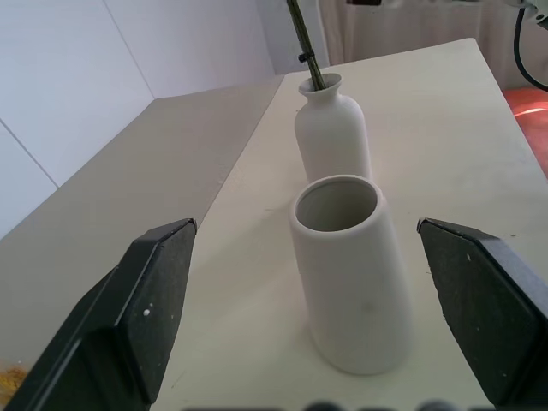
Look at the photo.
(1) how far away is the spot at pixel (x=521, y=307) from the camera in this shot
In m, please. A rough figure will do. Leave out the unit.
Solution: 0.06
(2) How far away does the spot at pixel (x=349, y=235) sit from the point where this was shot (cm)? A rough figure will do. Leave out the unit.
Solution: 17
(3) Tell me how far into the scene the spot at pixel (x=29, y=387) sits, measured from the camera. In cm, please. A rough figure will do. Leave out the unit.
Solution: 5
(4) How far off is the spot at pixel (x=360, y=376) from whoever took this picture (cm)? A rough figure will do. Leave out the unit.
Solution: 25
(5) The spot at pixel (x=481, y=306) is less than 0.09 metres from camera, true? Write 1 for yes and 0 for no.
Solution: 1
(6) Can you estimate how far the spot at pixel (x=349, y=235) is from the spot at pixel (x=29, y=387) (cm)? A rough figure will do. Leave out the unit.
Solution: 14
